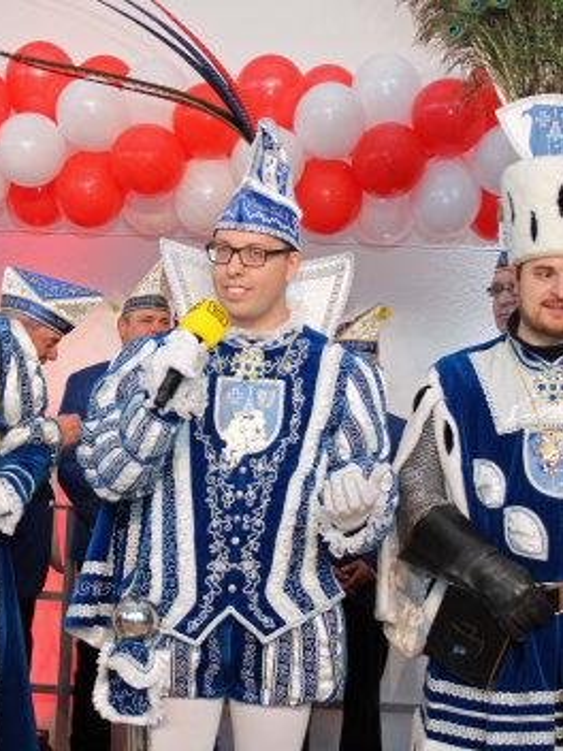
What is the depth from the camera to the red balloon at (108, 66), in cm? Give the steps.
Edges: (83, 61), (129, 71)
Physical span across the view ~ 21.7 cm
Span in pixels = sqrt((129 - 83)**2 + (71 - 61)**2) = 47 px
Focal length ~ 1090 px
Depth = focal length * physical span / span in pixels = 1090 * 21.7 / 47 = 503.3 cm
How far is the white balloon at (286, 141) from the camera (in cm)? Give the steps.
Edges: (229, 155), (306, 155)
Physical span across the view ~ 33.5 cm
Span in pixels = 306 - 229 = 77 px
Depth = focal length * physical span / span in pixels = 1090 * 33.5 / 77 = 474.2 cm
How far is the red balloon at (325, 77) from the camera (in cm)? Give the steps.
Edges: (303, 80), (352, 75)
Physical span across the view ~ 22.4 cm
Span in pixels = sqrt((352 - 303)**2 + (80 - 75)**2) = 49 px
Depth = focal length * physical span / span in pixels = 1090 * 22.4 / 49 = 498.3 cm
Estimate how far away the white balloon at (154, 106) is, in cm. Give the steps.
Edges: (156, 58), (156, 125)
Physical span across the view ~ 30.0 cm
Span in pixels = 125 - 58 = 67 px
Depth = focal length * physical span / span in pixels = 1090 * 30.0 / 67 = 488.1 cm
